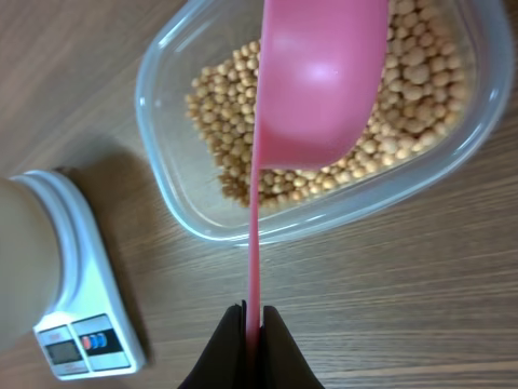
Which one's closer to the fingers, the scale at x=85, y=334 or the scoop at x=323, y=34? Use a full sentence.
When the scale and the scoop at x=323, y=34 are compared by distance to the fingertips, the closer is the scoop.
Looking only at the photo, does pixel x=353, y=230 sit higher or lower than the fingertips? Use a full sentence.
In the photo, pixel x=353, y=230 appears higher than the fingertips.
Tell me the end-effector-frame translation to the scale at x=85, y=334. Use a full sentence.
In gripper coordinates, the offset from the fingertips to the scale at x=85, y=334 is 166 mm left, 196 mm down and 181 mm forward.
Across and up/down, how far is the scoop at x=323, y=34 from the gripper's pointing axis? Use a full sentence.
In the gripper's own frame, pointing the fingers straight at the scoop at x=323, y=34 calls for a shift of 18 mm right and 71 mm up.
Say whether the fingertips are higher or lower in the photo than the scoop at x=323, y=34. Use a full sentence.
The fingertips are lower in the photo.
